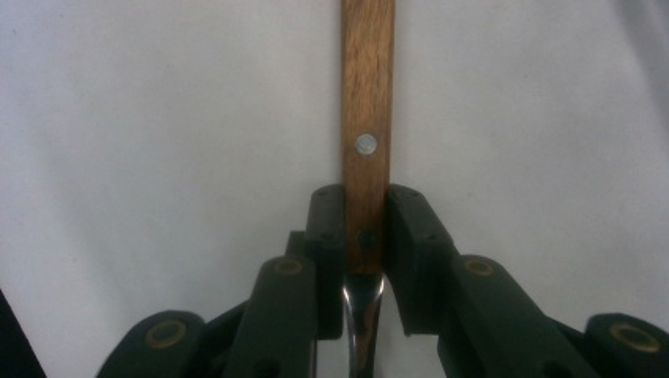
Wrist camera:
> Measure the straight-line distance from the point at 366,178 to the point at 549,221. In m, please. Answer in JSON.
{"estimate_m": 0.068}
> What's the distance from my viewpoint to the point at 549,221 (m)? Answer in JSON.
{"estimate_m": 0.110}
> How much distance separates the camera from the point at 78,112 (m)? Answer in JSON.
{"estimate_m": 0.113}
> Tell me: the point at 423,257 or the point at 384,312, which is nearer the camera? Answer in JSON.
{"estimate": "point at 423,257"}
> Estimate how far the point at 423,257 lies from the point at 324,109 in the physical scene. In m, please. Answer in JSON.
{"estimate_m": 0.062}
> Say the depth of the point at 366,178. In m, please. Answer in JSON.
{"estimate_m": 0.084}
